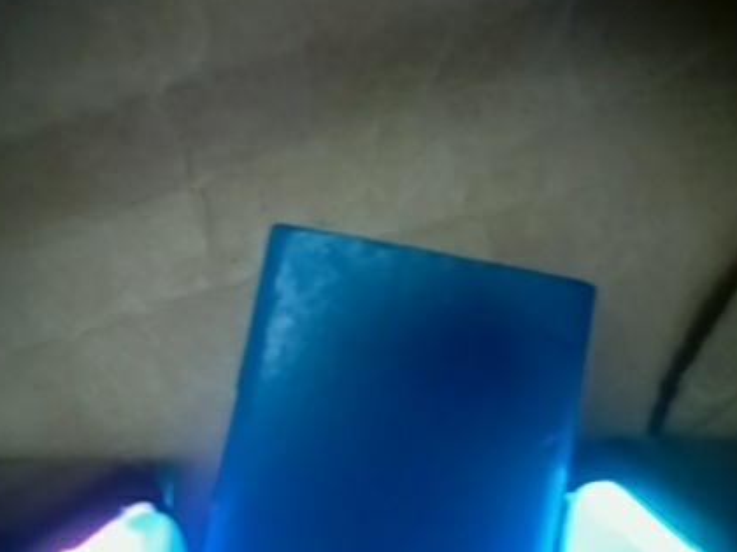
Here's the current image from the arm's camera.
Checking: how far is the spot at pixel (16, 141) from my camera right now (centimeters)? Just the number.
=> 5.6
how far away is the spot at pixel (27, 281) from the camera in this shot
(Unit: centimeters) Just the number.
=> 6.0
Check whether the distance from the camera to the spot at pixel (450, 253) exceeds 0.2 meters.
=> no
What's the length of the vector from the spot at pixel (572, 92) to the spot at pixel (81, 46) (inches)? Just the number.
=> 2.0
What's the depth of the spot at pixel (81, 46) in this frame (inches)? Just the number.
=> 2.1
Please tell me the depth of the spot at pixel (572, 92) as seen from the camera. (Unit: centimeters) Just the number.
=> 6.4
